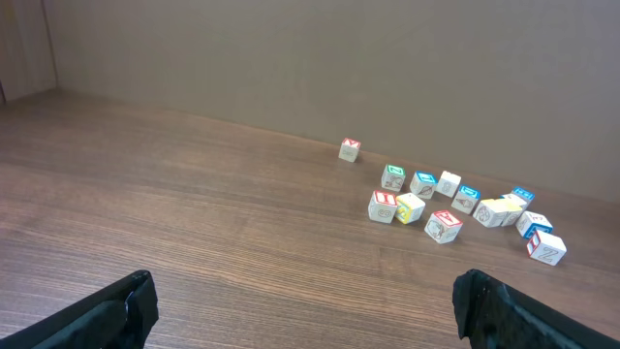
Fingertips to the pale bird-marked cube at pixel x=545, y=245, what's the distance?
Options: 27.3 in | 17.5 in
17.5 in

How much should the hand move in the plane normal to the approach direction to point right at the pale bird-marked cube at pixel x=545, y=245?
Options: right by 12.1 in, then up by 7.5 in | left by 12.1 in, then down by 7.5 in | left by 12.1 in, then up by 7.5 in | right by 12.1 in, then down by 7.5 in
right by 12.1 in, then down by 7.5 in

